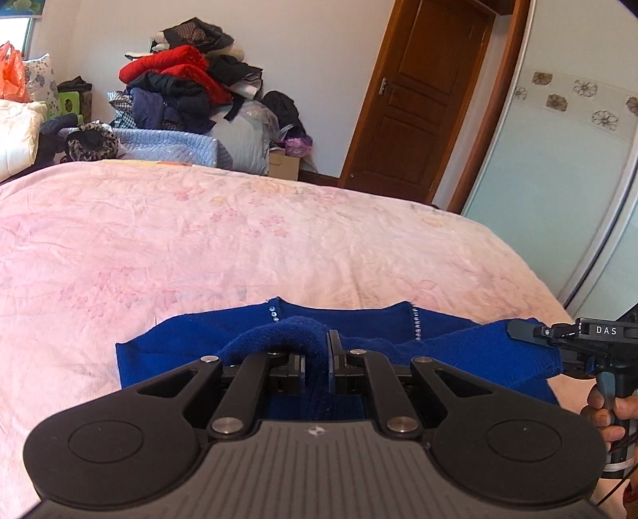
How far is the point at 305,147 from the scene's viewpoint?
6.757ft

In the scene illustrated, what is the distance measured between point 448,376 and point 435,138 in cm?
281.4

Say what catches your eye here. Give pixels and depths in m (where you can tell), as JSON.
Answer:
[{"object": "wide bed", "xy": [279, 239], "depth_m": 0.458}, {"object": "royal-blue knit garment", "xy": [459, 343]}]

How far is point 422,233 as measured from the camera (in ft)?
2.039

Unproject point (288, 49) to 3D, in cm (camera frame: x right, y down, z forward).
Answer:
(-20.3, -165.7, 186.5)

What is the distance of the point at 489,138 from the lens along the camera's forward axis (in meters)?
1.244

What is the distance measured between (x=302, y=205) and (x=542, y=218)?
0.993 meters

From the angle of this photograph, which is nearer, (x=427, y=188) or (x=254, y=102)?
(x=254, y=102)

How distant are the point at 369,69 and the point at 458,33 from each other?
37.13 inches

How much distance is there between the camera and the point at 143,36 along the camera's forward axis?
156.6cm

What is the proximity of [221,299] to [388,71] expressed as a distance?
7.964 feet

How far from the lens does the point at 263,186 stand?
2.020 ft

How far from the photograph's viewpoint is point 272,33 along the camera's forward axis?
1767 millimetres

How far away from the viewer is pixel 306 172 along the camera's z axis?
244.3cm

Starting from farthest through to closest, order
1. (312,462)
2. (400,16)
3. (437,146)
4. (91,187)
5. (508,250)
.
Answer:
(437,146) > (400,16) > (508,250) > (91,187) > (312,462)

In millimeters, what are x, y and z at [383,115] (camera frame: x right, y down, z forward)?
(580, -1242, 2236)

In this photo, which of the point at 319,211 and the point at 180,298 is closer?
the point at 180,298

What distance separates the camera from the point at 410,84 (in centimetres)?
208.1
